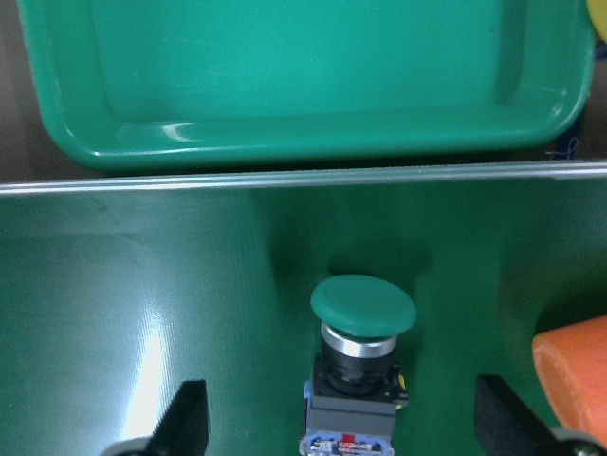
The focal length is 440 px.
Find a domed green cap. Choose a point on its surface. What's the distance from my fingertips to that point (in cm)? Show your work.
Where the fingertips would meet: pixel (337, 387), depth ≈ 16.0 cm
Domed green cap: pixel (363, 306), depth ≈ 16.3 cm
Ahead = object depth − fingertip depth = 16.3 − 16.0 = 0.3 cm
Right of the fingertips ≈ 1.0 cm
Down from the fingertips ≈ -2.9 cm
Total distance = √(ahead² + right² + down²) = √(0.3² + 1.0² + (-2.9)²) = 3.1 cm
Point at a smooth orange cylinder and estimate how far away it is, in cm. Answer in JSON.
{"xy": [570, 353], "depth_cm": 15.6}
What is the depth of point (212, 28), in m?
0.214
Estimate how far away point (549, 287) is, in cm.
17.8
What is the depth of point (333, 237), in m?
0.175
